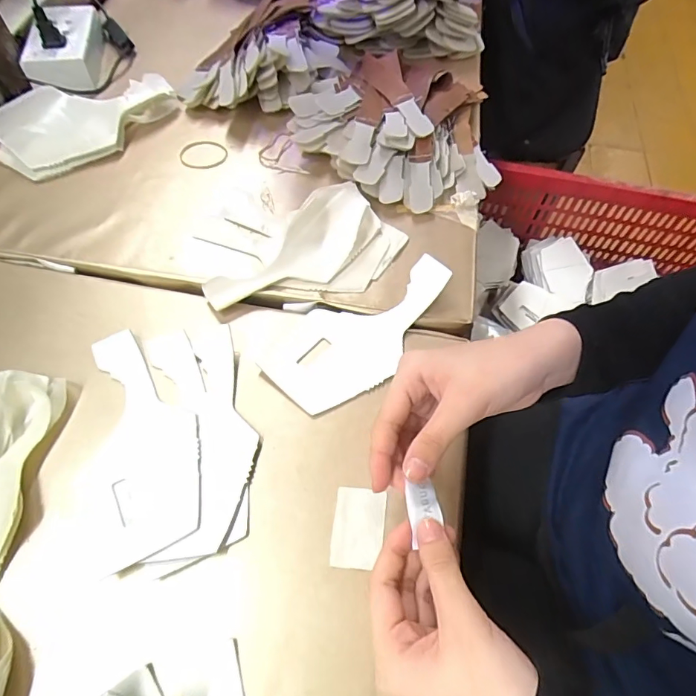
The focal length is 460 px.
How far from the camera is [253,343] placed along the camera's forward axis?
405 millimetres

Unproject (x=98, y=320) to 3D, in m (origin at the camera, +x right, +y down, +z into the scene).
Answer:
(-0.222, -0.025, 0.412)

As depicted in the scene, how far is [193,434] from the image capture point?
35.8 centimetres

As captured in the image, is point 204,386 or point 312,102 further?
point 312,102

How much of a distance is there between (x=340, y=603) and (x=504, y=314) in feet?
1.81

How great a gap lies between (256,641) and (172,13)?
0.80 metres

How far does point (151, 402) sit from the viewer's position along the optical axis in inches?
14.61

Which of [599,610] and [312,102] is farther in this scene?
[312,102]

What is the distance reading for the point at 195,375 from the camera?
15.15 inches

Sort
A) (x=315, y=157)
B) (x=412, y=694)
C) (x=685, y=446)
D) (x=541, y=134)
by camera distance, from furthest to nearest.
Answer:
(x=541, y=134)
(x=315, y=157)
(x=685, y=446)
(x=412, y=694)

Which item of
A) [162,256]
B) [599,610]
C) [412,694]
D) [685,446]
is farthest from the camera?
[162,256]

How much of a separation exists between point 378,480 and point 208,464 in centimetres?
14.2

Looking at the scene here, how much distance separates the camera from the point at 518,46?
0.78 m

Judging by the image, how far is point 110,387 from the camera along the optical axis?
380 millimetres

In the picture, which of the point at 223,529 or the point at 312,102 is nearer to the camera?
the point at 223,529

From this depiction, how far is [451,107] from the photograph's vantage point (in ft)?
1.67

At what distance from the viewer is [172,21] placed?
2.192ft

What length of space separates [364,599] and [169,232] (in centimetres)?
36.3

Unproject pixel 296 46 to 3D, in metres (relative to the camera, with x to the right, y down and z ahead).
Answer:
(-0.060, -0.350, 0.536)

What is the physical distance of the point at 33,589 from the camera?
1.026 ft

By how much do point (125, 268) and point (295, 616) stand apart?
33.4 cm

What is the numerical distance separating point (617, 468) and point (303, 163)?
41.1cm

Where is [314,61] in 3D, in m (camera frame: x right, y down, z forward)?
(-0.039, -0.340, 0.548)
